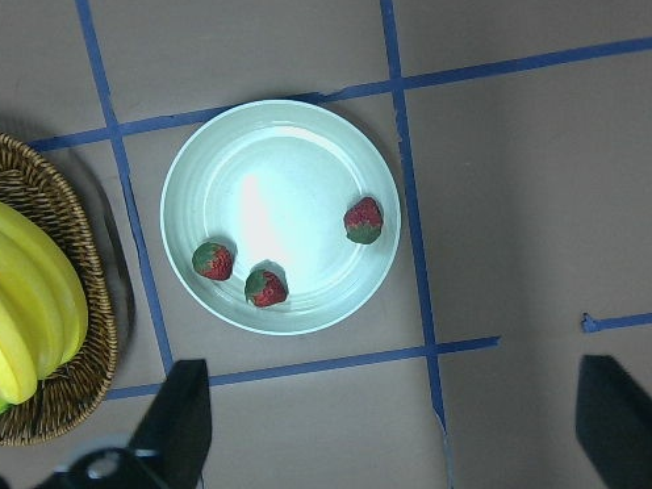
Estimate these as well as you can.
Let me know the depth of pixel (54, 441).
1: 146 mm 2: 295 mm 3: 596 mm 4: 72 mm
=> 3
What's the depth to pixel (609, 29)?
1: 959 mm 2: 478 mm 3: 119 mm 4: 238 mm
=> 2
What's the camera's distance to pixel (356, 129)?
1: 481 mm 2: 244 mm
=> 1
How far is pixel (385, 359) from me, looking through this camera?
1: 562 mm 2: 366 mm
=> 1
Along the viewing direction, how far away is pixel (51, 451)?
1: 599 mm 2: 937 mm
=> 1
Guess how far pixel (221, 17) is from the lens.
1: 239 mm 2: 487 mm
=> 2
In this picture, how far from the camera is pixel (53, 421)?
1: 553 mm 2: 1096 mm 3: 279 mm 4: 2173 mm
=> 1
